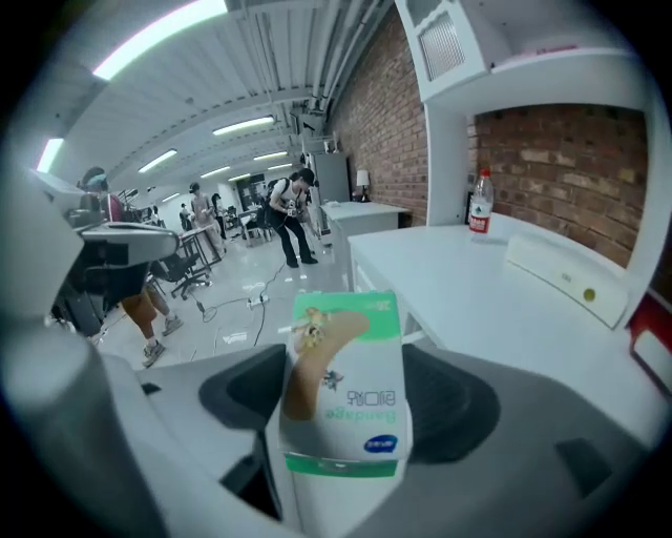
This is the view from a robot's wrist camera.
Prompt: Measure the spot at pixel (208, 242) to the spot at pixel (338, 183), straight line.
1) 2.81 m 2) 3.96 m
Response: 1)

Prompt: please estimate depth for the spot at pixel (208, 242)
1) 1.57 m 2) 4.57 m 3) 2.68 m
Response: 3)

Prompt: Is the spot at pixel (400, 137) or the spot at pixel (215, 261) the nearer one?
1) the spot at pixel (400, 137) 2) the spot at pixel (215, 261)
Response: 1)

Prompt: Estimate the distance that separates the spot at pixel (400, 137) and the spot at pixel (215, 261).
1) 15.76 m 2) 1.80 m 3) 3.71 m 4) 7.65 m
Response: 3)

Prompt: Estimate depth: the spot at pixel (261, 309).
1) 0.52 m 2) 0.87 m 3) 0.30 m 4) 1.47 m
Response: 4)

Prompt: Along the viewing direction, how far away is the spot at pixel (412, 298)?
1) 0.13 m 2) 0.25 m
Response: 2)

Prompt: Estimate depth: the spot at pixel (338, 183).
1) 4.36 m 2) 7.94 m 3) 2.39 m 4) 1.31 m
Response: 3)

